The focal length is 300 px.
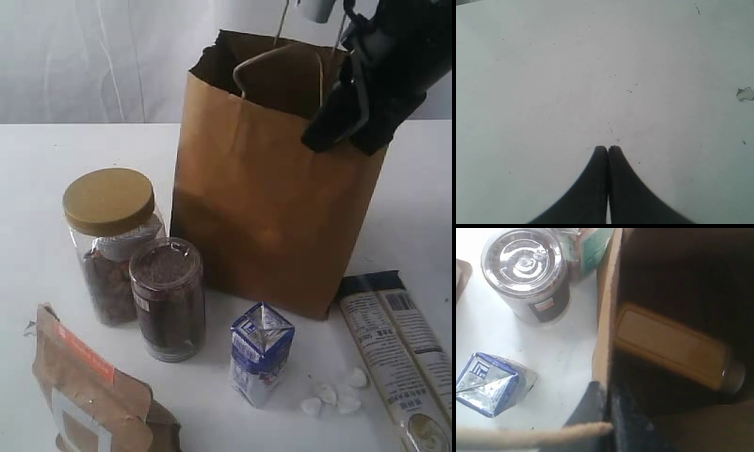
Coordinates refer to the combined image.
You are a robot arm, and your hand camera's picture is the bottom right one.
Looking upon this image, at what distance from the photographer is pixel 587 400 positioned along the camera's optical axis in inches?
3.95

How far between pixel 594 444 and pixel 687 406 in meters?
0.31

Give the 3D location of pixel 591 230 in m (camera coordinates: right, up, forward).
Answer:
(-0.012, 0.101, 0.271)

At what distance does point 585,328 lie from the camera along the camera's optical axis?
38.0 cm

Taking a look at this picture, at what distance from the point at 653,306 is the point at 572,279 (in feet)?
0.36

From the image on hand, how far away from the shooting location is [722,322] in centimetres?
37.4

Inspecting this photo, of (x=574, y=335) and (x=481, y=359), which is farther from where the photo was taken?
(x=574, y=335)

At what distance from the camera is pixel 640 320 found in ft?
1.00

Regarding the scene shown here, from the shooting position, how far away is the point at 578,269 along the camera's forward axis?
338 mm

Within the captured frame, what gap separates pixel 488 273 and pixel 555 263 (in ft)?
0.19

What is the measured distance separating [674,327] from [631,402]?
218mm

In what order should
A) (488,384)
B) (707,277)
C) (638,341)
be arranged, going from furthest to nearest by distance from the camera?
(707,277) > (638,341) > (488,384)

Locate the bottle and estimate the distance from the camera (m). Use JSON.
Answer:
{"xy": [671, 345], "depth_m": 0.303}

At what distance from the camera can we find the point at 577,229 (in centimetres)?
26.1

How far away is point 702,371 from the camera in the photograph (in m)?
0.30

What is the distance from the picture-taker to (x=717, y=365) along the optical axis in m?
0.30

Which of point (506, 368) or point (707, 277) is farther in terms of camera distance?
point (707, 277)

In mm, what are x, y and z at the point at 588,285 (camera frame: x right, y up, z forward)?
(-22, 72, 388)
